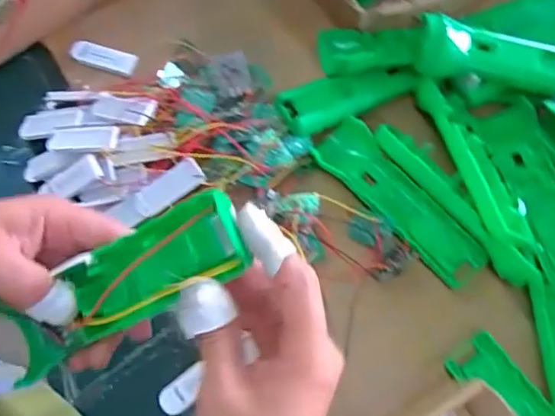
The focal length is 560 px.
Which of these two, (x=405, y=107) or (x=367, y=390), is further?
(x=405, y=107)

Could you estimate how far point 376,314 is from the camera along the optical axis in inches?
16.93

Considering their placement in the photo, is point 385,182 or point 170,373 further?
point 385,182

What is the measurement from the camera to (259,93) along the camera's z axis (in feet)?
1.544

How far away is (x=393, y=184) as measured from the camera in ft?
1.501

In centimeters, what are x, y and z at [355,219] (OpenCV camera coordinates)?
(6.2, 0.9, 44.0)

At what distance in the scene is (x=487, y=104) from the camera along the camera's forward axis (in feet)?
1.656

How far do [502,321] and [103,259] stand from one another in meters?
0.307

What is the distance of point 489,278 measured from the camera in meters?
0.441

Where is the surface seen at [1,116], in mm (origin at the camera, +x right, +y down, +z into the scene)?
(-256, -85, 520)

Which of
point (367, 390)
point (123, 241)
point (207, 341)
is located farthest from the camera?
point (367, 390)

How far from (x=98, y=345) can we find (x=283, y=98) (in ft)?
0.844

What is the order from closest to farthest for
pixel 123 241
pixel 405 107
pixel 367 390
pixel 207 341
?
pixel 207 341 → pixel 123 241 → pixel 367 390 → pixel 405 107

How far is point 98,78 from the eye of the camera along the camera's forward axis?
49.9 centimetres

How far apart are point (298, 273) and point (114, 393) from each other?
23.6 centimetres

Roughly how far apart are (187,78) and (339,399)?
0.283 metres

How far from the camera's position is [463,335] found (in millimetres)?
426

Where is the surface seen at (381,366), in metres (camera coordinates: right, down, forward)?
(0.078, 0.119, 0.416)

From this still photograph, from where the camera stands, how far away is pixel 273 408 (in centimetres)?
23.0

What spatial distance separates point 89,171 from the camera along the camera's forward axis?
1.442 feet

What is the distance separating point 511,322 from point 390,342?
0.315 ft

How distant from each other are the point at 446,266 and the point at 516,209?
6.9cm
